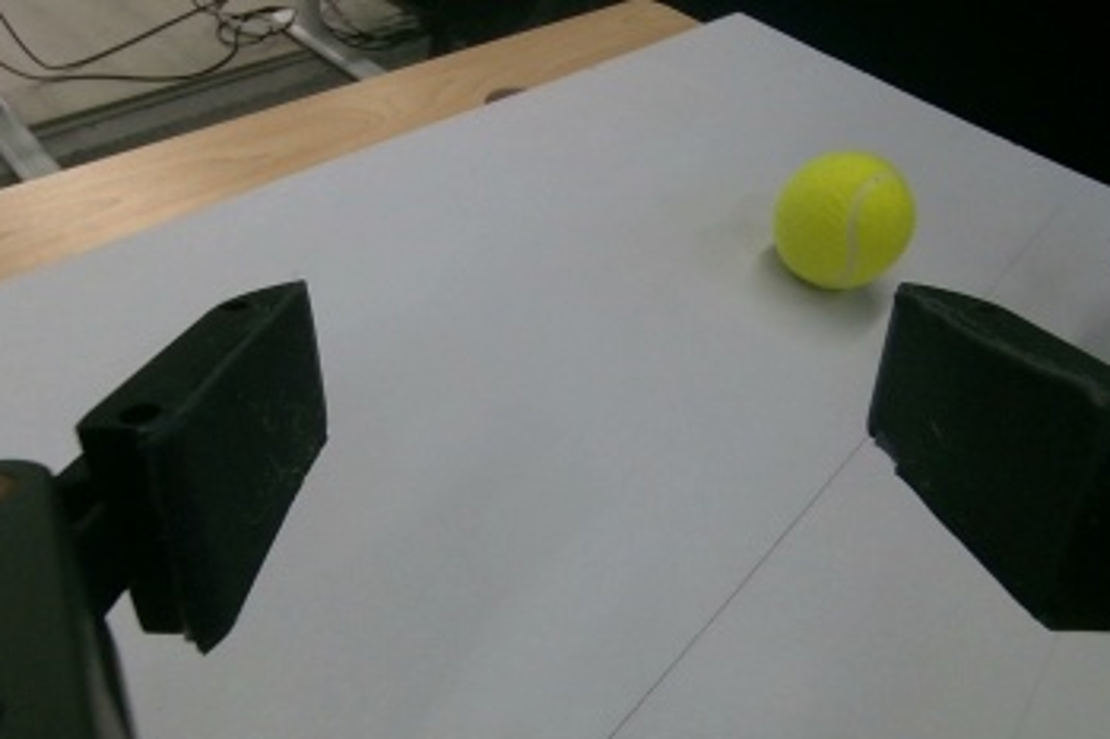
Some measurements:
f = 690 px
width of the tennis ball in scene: 6.3 centimeters
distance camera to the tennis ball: 31.6 centimeters
